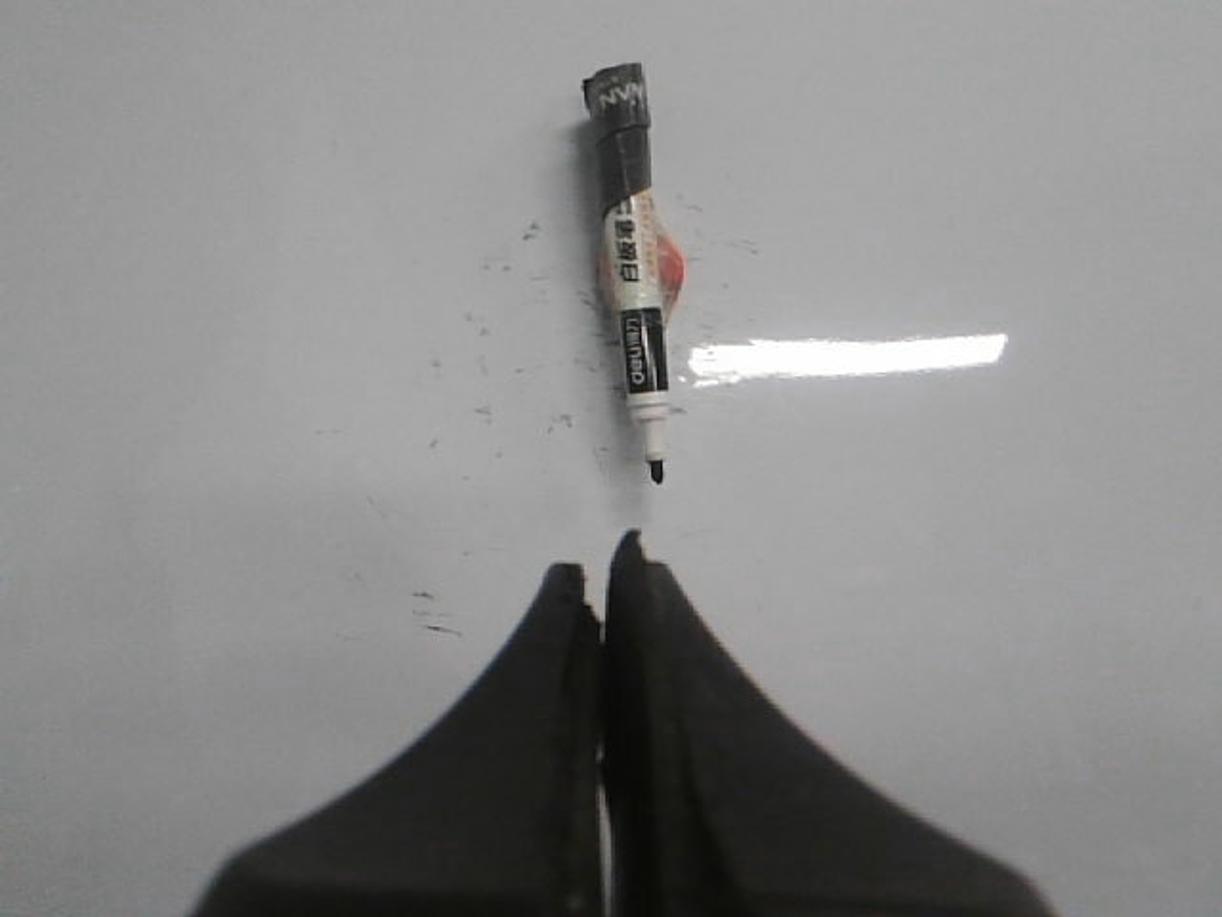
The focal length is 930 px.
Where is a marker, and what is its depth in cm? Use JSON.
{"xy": [642, 262], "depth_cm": 30.8}
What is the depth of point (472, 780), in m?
0.07
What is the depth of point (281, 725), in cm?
33.5
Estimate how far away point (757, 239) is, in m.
0.33
